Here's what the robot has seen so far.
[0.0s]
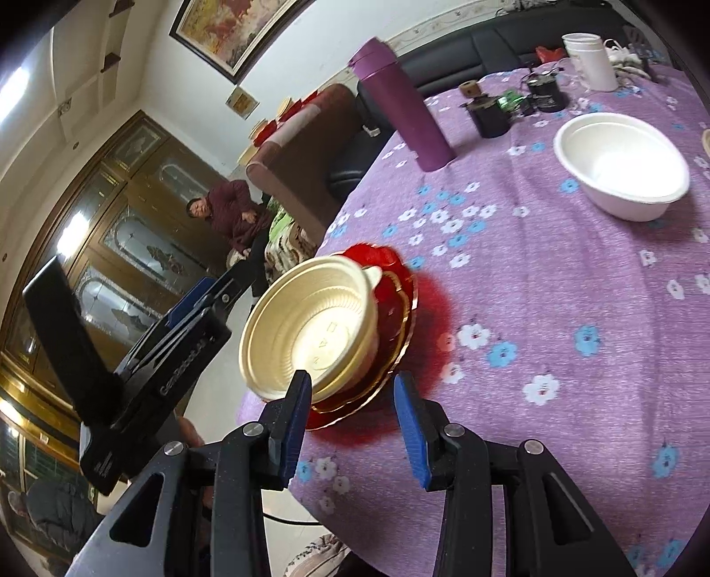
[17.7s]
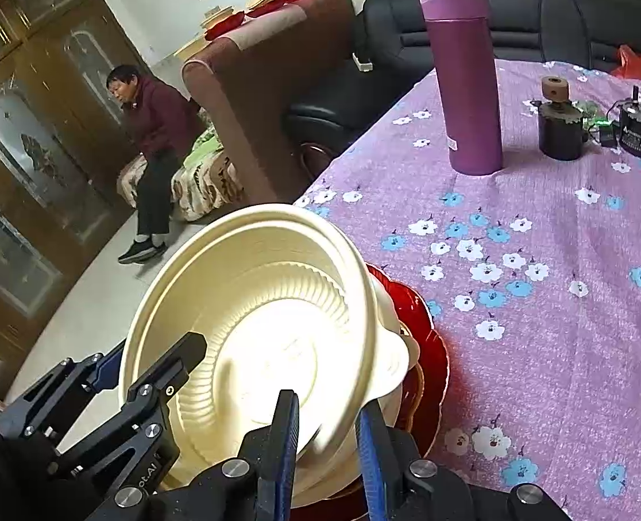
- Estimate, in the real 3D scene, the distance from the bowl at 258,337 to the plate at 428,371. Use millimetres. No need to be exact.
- 105 mm
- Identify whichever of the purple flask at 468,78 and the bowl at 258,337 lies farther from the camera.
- the purple flask
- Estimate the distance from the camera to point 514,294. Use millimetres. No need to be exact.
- 256 mm
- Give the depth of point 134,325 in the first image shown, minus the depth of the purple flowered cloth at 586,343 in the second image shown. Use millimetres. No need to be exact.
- 2044 mm
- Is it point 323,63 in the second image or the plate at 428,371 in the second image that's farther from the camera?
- point 323,63 in the second image
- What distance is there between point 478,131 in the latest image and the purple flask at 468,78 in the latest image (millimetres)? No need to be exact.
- 60 mm
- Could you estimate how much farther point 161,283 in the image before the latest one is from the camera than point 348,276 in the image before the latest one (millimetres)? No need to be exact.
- 2221 mm
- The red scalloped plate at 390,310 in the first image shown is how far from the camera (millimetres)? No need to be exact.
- 249 mm
